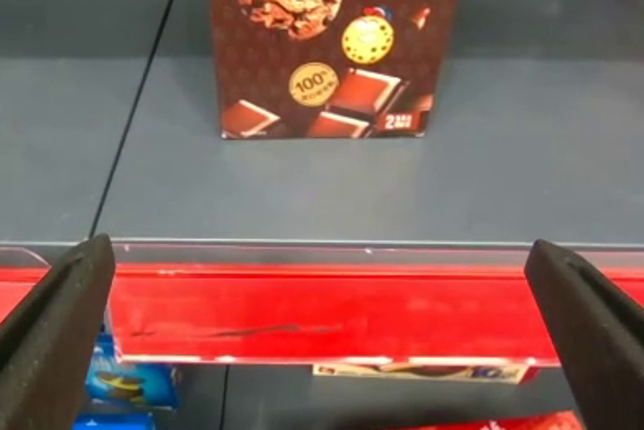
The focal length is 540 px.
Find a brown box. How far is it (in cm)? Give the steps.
Location: (330, 40)
Edge pixels: (214, 57), (443, 57)
Span in pixels = 443 - 214 = 229 px
Physical span ~ 8.7 cm
Distance = focal length * physical span / span in pixels = 540 * 8.7 / 229 = 20.5 cm
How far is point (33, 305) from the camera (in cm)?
9.5
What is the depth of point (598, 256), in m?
0.193
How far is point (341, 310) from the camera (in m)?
0.195
